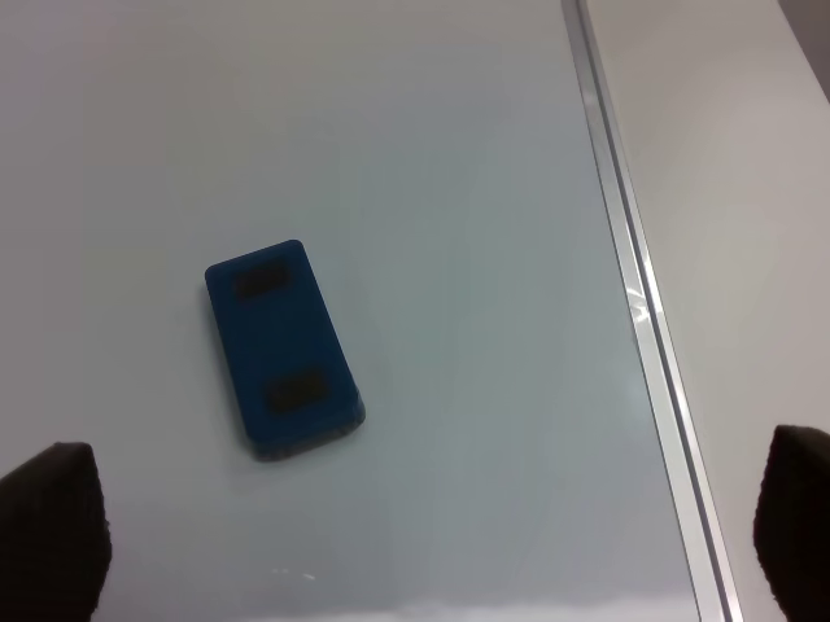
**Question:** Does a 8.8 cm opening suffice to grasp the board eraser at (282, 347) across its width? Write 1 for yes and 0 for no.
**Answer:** 1

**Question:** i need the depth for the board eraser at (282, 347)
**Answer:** 39.1 cm

